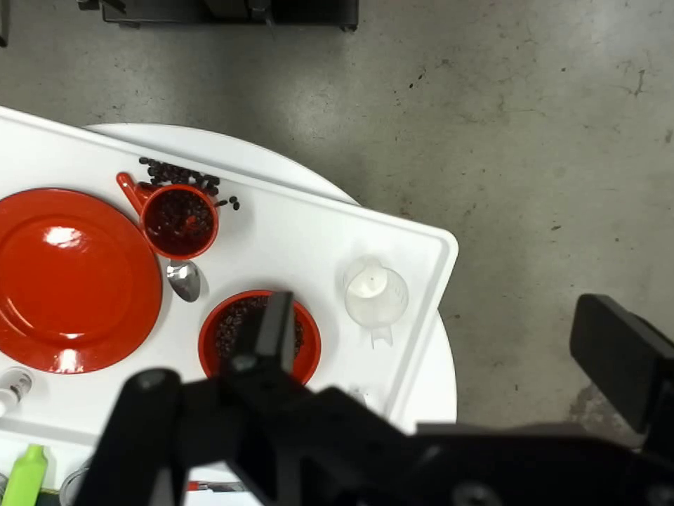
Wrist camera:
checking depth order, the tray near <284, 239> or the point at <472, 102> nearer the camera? tray near <284, 239>
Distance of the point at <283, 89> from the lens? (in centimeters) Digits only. 140.9
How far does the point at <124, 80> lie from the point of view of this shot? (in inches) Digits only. 55.3
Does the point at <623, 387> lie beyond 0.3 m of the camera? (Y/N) N
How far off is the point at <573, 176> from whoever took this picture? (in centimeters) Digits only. 151.9
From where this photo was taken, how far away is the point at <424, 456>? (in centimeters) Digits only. 8.2
